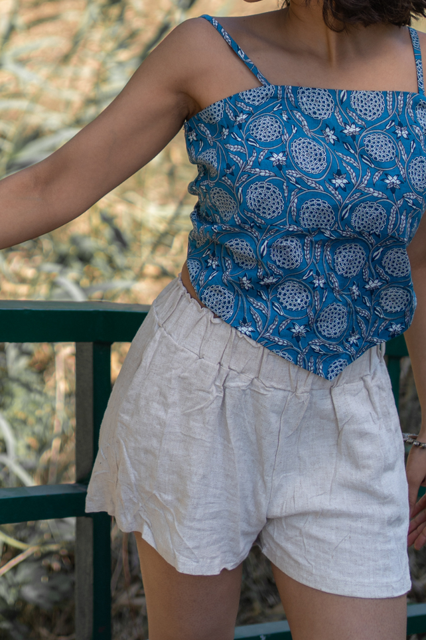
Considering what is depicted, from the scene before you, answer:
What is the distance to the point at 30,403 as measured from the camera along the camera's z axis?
378 cm

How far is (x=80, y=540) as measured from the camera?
1.99 metres

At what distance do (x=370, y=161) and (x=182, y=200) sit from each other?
11.4 feet

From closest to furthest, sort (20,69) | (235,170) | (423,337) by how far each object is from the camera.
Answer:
(235,170) < (423,337) < (20,69)

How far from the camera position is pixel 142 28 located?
6662 millimetres

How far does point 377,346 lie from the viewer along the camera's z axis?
1.67 meters

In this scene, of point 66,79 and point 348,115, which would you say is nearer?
point 348,115

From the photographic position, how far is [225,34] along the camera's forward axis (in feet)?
5.20

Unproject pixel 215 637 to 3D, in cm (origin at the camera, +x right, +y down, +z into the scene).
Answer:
(0, 41, 171)

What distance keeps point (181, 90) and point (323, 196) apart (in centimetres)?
23

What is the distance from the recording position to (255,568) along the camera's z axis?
3636 millimetres

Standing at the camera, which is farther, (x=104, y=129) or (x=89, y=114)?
(x=89, y=114)

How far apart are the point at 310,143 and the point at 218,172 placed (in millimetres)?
117

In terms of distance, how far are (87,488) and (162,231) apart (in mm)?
2990

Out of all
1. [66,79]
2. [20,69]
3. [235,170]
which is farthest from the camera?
[66,79]

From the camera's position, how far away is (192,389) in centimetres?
160

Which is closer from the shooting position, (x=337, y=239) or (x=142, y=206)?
(x=337, y=239)

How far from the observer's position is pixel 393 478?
163cm

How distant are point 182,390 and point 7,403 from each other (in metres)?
2.26

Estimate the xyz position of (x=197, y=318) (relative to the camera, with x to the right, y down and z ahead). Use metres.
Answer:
(-0.02, 0.00, 1.61)

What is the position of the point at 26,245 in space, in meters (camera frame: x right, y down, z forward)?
(-0.68, -0.27, 4.59)

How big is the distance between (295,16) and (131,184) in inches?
144

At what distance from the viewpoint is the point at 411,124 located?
1.60 meters
